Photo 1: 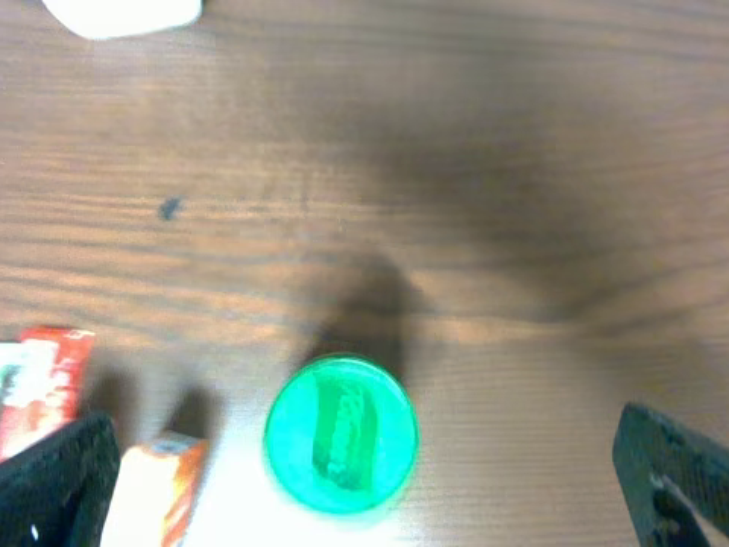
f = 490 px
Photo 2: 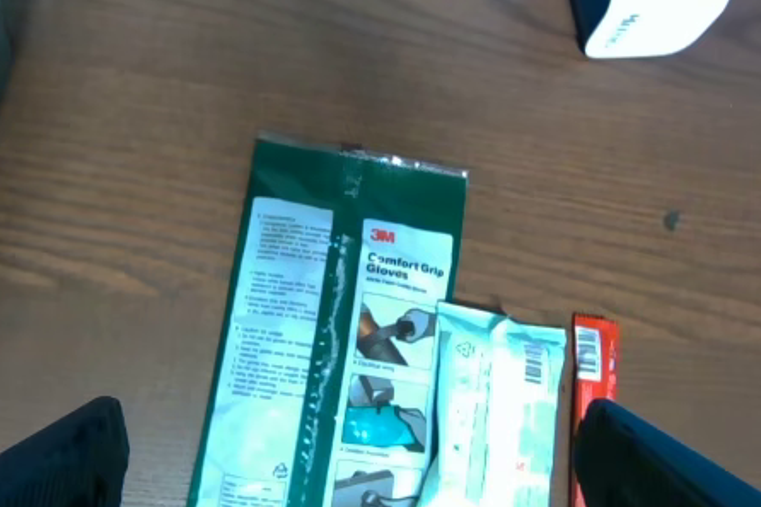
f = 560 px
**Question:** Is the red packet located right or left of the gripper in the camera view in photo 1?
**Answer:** left

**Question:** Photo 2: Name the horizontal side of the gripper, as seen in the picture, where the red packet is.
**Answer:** right

